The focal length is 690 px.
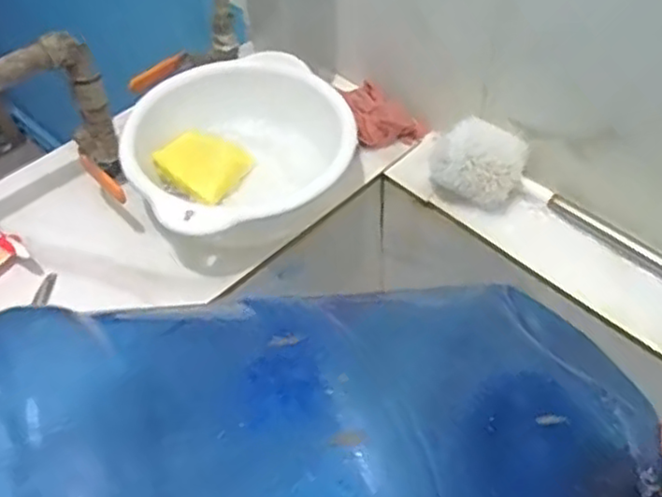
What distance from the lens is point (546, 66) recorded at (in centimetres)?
58.5

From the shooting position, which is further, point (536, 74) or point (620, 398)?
point (536, 74)

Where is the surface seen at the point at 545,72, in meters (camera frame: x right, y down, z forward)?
(0.182, -0.150, 0.588)

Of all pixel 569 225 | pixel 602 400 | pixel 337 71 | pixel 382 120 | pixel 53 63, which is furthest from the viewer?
pixel 337 71

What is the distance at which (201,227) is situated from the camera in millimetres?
547

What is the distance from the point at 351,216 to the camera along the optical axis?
0.72 m

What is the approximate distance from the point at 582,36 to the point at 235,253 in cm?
35.0

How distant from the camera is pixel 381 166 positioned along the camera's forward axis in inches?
27.53

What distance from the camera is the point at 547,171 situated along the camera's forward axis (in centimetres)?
63.9

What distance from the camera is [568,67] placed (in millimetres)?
576

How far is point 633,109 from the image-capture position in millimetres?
569

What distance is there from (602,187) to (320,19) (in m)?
0.35

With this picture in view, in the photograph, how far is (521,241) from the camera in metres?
0.64

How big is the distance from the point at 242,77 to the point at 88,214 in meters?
0.20

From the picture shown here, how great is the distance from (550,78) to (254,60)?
278 mm

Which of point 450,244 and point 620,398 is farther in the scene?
point 450,244

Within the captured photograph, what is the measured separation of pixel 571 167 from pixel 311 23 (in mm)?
325

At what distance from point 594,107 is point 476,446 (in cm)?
35.6

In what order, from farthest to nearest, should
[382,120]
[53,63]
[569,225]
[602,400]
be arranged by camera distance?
[382,120], [569,225], [53,63], [602,400]

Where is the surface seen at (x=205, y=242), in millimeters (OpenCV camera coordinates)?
(-115, -6, 633)

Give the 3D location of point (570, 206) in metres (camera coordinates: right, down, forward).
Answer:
(0.222, -0.039, 0.642)

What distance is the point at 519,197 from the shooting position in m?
0.65
